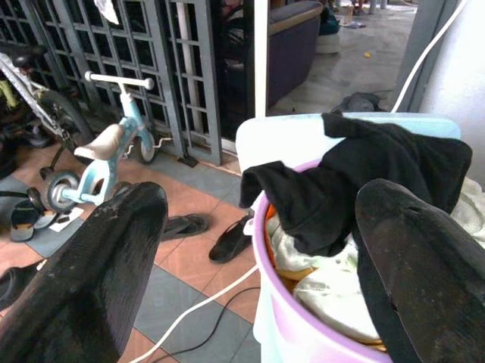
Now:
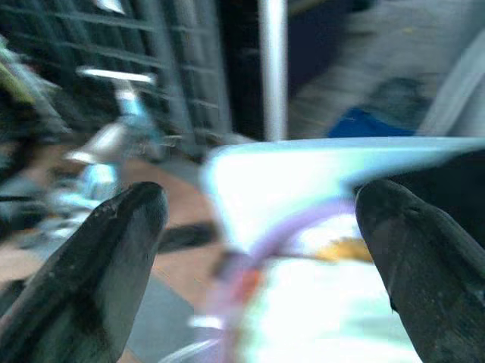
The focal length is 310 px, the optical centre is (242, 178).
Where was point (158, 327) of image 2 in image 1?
[157, 306]
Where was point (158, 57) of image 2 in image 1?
[151, 65]
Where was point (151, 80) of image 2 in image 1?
[145, 84]
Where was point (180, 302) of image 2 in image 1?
[176, 283]
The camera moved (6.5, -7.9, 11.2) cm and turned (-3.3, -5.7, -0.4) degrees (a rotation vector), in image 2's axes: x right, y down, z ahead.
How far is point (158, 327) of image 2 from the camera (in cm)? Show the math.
Same point in image 1: (157, 306)
Lens distortion: small
Without the rotation = (157, 306) rotated by (3.3, 5.7, 0.4) degrees = (190, 283)
Shift in y = 283 - 327 = -44 px
Pixels from centre = 283 - 178 = 105 px
Depth = (focal length * move down - pixels from centre * move ahead) / shift = (310 * (-7.9) - 105 * 11.2) / (-44) = (-2449 - 1176) / (-44) = -3625 / (-44) = 82.4 cm
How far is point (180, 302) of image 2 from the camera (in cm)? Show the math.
Same point in image 1: (176, 283)
Lens distortion: small
Without the rotation = (176, 283) rotated by (3.3, 5.7, 0.4) degrees = (208, 262)
Shift in y = 262 - 302 = -40 px
Pixels from centre = 262 - 178 = 84 px
Depth = (focal length * move down - pixels from centre * move ahead) / shift = (310 * (-7.9) - 84 * 11.2) / (-40) = (-2449 - 940.8) / (-40) = -3389.8 / (-40) = 84.7 cm
